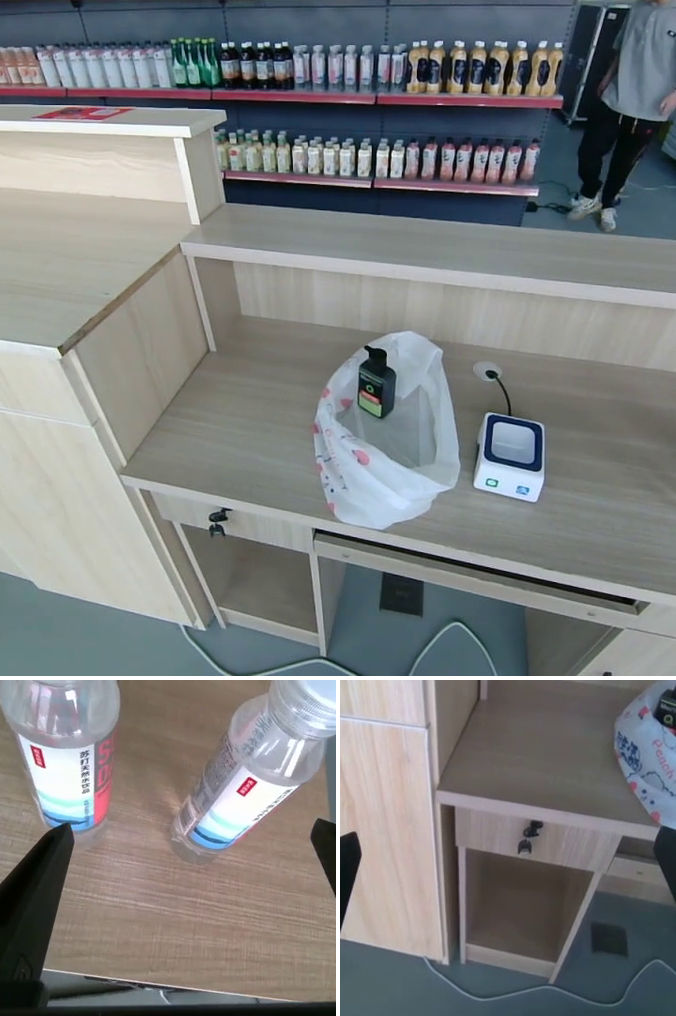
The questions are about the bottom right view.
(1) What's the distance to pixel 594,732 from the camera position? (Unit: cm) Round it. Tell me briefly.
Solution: It's about 74 cm away.
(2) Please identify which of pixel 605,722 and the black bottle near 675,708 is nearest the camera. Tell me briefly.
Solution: The black bottle near 675,708, it seems.
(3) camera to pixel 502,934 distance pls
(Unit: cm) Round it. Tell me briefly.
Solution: Roughly 105 cm from the viewpoint.
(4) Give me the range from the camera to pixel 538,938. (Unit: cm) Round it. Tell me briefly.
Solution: Looks like 105 cm.
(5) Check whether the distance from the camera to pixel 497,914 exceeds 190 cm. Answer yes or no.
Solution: No.
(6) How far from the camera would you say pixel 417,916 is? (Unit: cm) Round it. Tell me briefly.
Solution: About 88 cm.
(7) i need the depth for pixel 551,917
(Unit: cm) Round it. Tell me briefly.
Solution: The depth is 109 cm.
